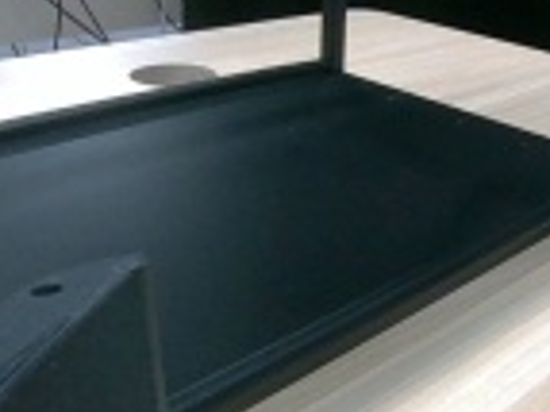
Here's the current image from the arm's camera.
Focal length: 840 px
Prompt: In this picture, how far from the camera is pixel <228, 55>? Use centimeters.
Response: 56.7 cm.

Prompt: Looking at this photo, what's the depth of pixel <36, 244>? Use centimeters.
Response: 30.2 cm.

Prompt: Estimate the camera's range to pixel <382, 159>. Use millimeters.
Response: 363 mm.

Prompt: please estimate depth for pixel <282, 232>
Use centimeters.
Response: 30.5 cm.

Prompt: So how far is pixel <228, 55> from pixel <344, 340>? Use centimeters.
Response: 35.2 cm.

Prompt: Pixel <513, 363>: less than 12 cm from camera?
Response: No.

